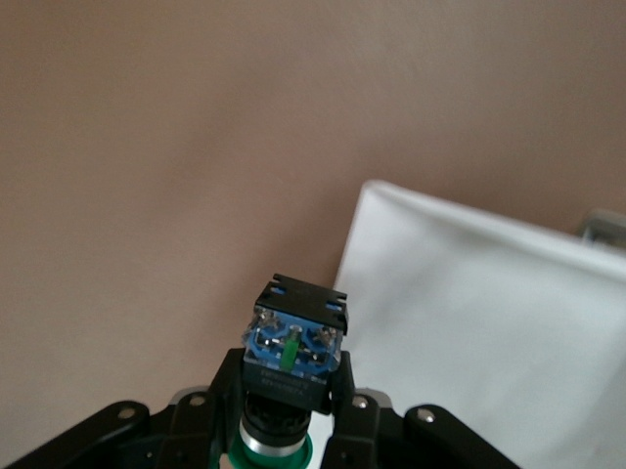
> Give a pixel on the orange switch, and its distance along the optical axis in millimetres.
not in the image
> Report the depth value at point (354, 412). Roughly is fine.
111 millimetres
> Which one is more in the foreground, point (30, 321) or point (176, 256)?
point (176, 256)
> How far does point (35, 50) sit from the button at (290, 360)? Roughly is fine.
356 millimetres
